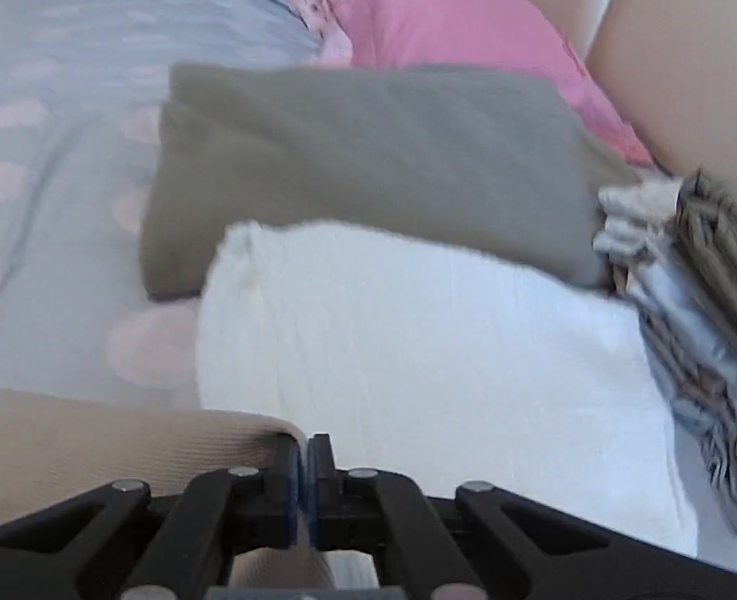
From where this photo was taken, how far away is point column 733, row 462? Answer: 33.0 cm
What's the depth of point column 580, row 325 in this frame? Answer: 32.8 cm
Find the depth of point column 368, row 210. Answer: 38.3 cm
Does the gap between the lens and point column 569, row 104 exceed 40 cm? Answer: yes
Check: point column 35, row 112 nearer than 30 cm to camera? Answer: no
